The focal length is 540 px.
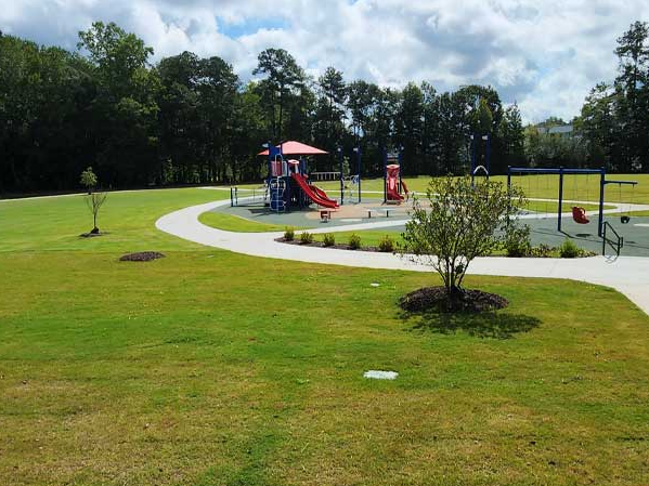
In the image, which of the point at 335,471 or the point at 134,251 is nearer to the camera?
the point at 335,471

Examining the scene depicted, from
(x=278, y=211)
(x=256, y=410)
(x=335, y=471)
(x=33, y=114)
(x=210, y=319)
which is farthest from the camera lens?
(x=33, y=114)

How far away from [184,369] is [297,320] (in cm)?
237

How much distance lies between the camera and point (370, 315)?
28.8ft

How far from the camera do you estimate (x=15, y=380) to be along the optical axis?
6.31 m

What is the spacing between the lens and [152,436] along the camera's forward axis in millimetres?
4857

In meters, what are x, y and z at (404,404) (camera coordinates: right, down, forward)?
(0.80, 1.61, 5.46)

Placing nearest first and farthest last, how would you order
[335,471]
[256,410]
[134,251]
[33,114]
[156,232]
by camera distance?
1. [335,471]
2. [256,410]
3. [134,251]
4. [156,232]
5. [33,114]

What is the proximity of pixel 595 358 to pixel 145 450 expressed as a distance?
525cm

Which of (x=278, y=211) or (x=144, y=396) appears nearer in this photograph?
(x=144, y=396)

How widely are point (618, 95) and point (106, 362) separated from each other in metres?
81.3

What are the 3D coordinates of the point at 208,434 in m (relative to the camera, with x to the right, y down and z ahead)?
(-1.05, 1.72, 4.88)

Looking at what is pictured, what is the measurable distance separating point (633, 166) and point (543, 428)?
266 feet

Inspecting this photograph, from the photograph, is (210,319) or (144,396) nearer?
(144,396)

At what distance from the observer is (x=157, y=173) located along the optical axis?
61953 millimetres

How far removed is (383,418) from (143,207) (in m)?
29.9

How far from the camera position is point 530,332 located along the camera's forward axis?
7.71 metres

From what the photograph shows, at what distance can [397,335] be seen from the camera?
7738 millimetres

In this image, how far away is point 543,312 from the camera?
8739 millimetres

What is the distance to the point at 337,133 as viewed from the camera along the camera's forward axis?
7867 centimetres

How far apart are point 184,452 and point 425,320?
15.5ft

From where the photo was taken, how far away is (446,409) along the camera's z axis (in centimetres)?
531

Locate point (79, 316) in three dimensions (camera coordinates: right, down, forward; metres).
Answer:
(-4.16, 1.24, 9.10)
